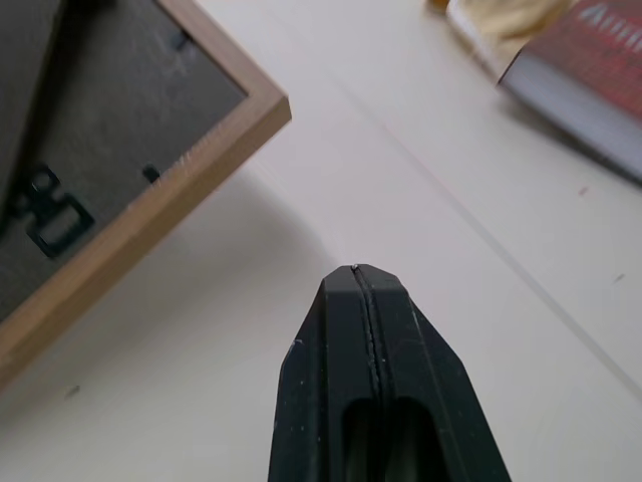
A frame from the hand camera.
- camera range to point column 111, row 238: 132 mm.
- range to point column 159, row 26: 144 mm.
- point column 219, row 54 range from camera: 141 mm.
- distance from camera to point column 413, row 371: 62 mm.
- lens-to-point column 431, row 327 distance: 71 mm.
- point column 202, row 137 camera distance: 137 mm.
